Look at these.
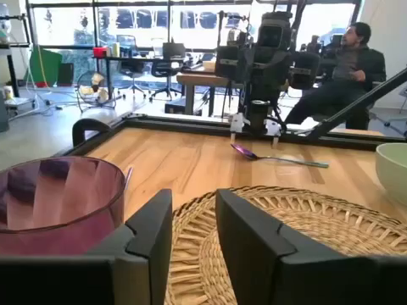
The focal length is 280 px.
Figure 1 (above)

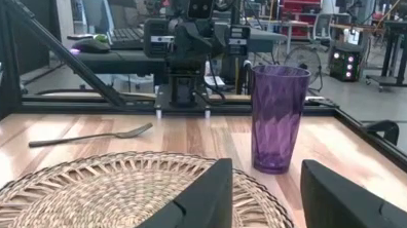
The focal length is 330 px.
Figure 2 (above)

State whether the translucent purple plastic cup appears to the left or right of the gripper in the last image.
Right
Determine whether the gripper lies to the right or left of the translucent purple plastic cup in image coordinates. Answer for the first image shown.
Right
